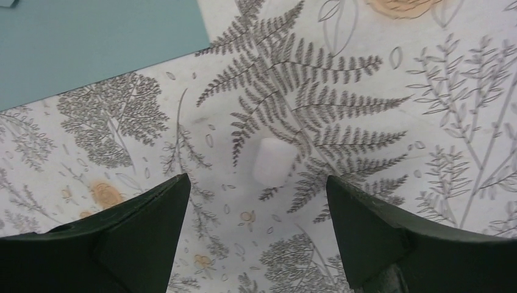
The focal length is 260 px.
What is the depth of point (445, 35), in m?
0.11
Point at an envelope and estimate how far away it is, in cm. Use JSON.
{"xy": [76, 42], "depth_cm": 15.5}
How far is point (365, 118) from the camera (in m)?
0.13
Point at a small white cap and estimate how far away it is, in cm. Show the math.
Location: (277, 152)
Opposite edges: (256, 155), (290, 169)
Span in pixels = √((290 − 256)² + (169 − 155)²) = 37 px
Physical span ≈ 2.2 cm
Distance = focal length × physical span / span in pixels = 260 × 2.2 / 37 = 15.5 cm
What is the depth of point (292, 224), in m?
0.17
